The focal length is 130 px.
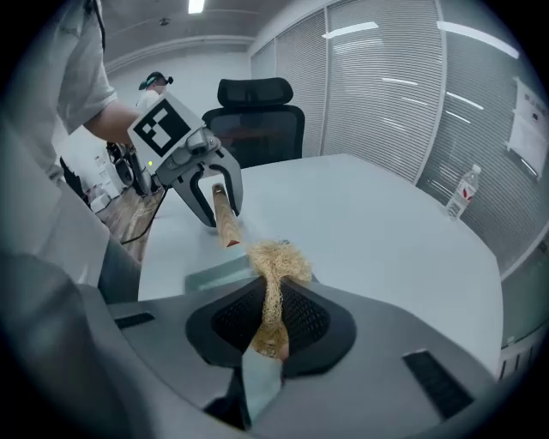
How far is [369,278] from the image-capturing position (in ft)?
0.567

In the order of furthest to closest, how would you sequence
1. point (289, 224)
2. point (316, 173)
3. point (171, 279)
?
point (316, 173)
point (289, 224)
point (171, 279)

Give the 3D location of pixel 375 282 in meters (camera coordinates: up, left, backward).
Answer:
(-0.105, -0.158, -0.166)

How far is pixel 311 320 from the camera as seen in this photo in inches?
2.40

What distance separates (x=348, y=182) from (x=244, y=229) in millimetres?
378

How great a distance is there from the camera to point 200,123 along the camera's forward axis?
126 millimetres

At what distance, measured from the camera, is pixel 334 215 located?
0.286 meters

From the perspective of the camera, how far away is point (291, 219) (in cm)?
28.4

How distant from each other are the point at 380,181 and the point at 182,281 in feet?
2.184

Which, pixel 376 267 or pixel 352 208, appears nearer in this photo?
pixel 376 267

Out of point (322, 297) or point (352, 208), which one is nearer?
point (322, 297)

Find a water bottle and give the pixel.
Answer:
[460, 190]

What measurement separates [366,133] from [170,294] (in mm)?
1410

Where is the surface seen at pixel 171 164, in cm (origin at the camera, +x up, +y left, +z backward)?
(7.1, 14.0, -14.1)

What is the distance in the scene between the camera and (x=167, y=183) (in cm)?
15.1

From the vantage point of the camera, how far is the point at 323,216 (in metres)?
0.287

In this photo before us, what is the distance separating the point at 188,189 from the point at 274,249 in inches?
6.24

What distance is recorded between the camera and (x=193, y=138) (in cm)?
13.0
